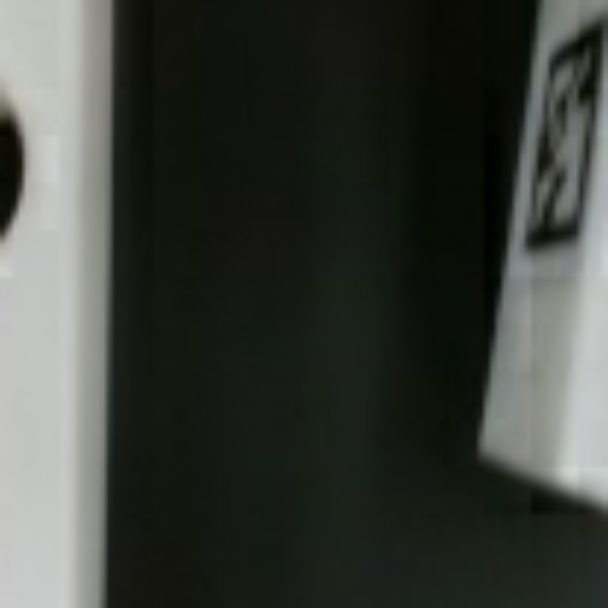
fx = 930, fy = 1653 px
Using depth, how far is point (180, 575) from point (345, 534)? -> 1.1 inches
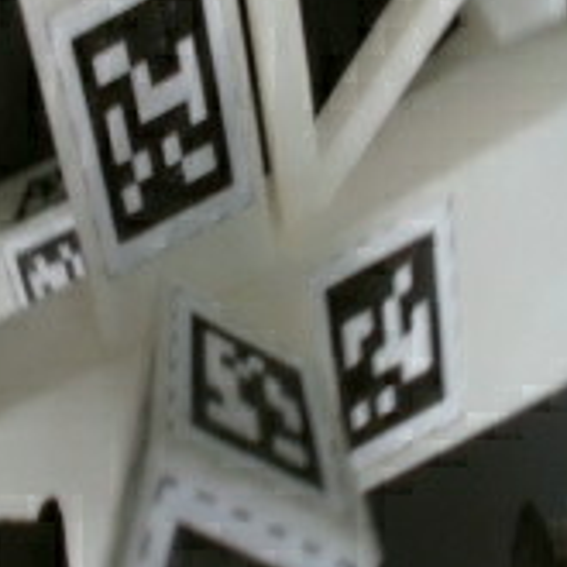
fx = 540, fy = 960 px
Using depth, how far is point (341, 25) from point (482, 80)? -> 3.2 inches
